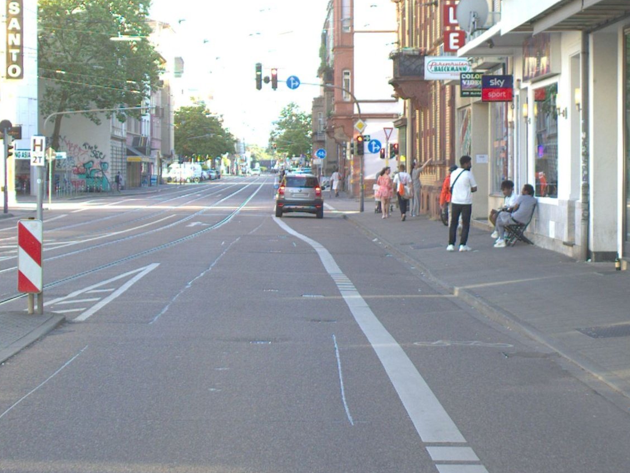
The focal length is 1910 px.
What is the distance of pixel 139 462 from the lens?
32.7 feet

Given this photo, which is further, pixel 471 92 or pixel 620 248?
pixel 471 92

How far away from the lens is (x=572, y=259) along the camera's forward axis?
31.1 metres

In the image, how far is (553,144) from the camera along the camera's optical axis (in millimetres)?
37290

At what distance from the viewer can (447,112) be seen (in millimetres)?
63743

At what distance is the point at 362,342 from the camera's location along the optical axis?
17.2 metres

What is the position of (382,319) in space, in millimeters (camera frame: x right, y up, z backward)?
(736, -898, -20828)

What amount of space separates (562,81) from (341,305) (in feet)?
44.8

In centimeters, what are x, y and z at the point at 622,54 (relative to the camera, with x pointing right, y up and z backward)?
(488, 287, -3023)

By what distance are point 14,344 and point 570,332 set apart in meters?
5.39

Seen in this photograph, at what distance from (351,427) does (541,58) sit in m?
26.7

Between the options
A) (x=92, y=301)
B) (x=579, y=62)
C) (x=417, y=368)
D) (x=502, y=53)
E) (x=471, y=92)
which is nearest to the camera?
(x=417, y=368)

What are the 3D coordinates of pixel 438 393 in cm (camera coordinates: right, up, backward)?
(87, -109, -1343)

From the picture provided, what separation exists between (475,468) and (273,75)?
6860 cm

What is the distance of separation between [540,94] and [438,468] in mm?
30140

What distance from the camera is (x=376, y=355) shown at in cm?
1599

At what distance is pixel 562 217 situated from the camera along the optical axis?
3519cm

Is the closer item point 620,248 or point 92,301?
point 92,301

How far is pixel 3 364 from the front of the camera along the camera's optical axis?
48.1 ft

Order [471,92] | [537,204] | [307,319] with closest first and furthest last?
[307,319] < [537,204] < [471,92]

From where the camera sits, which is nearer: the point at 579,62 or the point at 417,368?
the point at 417,368

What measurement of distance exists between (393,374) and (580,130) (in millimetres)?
19374

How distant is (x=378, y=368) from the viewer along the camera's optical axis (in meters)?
15.0
